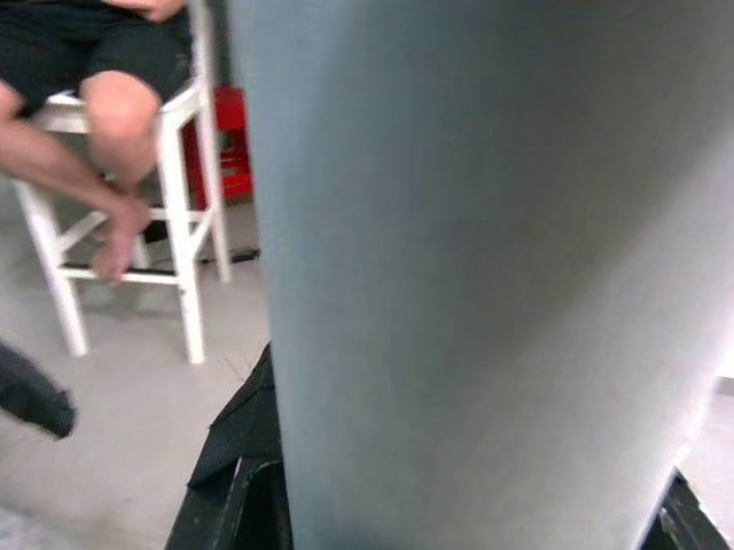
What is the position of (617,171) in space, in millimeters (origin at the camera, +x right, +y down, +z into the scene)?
(22, -9, 40)

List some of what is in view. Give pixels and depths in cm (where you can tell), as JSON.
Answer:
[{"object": "person", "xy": [103, 116]}, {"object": "white stool", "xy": [182, 218], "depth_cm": 98.3}]

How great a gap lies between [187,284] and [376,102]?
108.5 cm

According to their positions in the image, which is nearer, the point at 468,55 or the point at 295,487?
the point at 468,55

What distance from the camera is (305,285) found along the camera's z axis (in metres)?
0.052

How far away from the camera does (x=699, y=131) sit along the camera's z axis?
0.127 feet

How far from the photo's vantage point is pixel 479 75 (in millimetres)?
38

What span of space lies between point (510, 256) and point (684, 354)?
2.4 centimetres

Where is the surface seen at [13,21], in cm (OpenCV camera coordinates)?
(-63.3, -44.7, 81.9)

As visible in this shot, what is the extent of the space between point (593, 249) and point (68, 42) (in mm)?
1099

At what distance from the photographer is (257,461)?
6.4cm

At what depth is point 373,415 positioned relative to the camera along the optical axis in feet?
0.181

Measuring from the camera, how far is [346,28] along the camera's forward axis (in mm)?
39

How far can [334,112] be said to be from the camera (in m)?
0.042

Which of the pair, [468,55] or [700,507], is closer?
[468,55]

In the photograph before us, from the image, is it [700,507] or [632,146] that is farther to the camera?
[700,507]

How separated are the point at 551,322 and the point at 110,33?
1072 millimetres

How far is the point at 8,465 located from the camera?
0.869 meters
